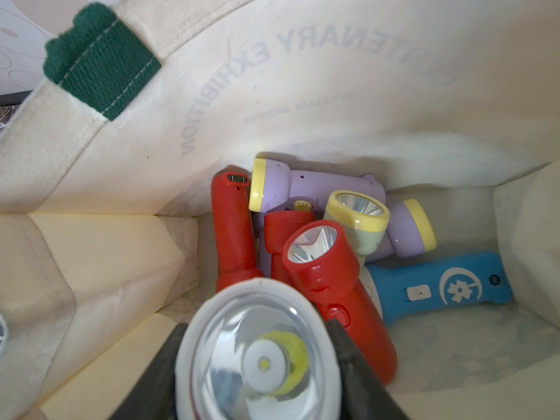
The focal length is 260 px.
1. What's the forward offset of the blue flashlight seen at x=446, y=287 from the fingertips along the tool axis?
3.5 in.
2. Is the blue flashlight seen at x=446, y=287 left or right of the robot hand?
I'm going with right.
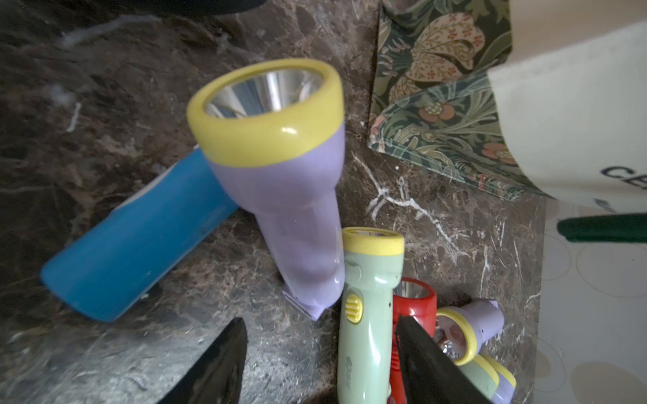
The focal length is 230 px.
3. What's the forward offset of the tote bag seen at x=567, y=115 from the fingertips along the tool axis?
2.5 in.
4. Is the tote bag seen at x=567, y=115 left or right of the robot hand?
I'm going with right.
